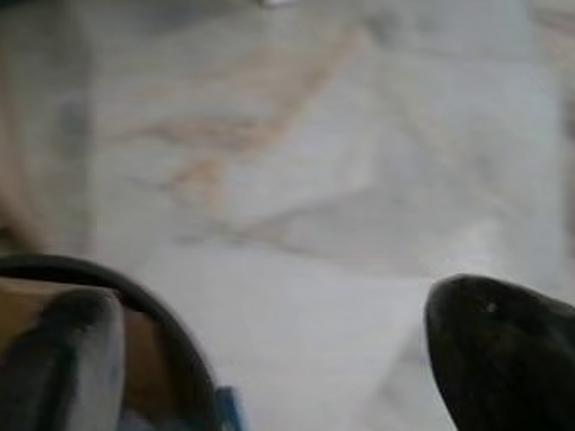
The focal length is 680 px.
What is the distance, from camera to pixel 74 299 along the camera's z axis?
0.085 m

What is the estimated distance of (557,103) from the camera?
3.152 ft

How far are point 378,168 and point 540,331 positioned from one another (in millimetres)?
837

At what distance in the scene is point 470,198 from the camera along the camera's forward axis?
0.900 metres

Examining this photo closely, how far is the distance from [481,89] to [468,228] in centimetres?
20.1

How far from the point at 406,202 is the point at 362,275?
0.115 m

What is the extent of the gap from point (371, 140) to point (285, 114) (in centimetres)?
11.7

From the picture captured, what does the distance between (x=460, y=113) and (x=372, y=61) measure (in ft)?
0.446

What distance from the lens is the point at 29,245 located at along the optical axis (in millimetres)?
779

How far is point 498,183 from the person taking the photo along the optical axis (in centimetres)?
91.1

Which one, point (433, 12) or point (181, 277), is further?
point (433, 12)

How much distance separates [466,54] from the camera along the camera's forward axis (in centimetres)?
98.1

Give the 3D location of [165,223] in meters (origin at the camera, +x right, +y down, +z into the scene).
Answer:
(-0.159, 0.010, 0.859)

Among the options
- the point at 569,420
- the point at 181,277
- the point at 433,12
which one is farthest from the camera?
the point at 433,12

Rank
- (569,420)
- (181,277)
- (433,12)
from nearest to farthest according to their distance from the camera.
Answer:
1. (569,420)
2. (181,277)
3. (433,12)

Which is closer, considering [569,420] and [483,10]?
[569,420]

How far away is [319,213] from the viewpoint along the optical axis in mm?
877

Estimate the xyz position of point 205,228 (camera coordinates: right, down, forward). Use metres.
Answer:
(-0.107, 0.017, 0.860)

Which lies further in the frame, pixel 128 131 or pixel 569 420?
pixel 128 131

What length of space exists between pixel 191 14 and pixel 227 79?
0.395ft

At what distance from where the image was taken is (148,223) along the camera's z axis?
85.8 centimetres

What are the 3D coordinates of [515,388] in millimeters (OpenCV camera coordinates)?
(25, 19, 78)

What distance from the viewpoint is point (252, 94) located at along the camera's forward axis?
93.8 centimetres
